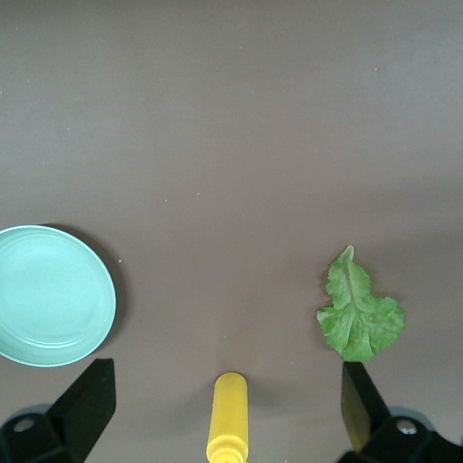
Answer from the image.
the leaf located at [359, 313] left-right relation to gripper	Right.
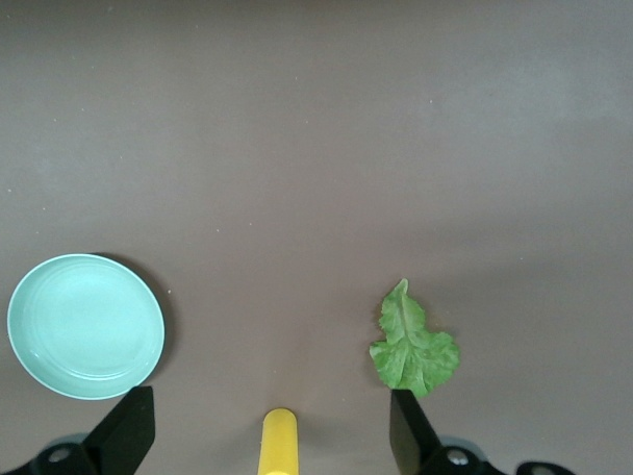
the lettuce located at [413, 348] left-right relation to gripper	Right.
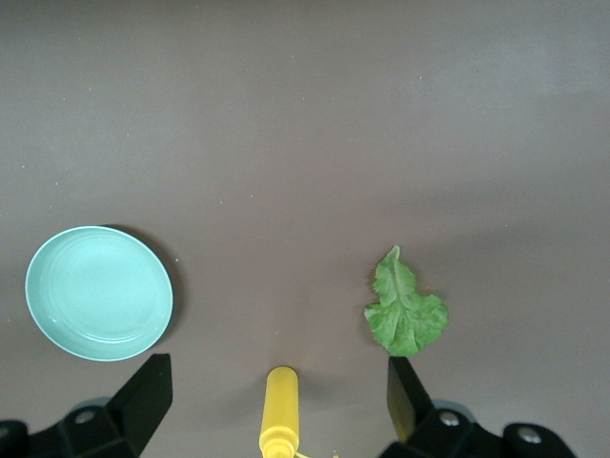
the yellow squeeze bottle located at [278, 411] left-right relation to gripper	Left.
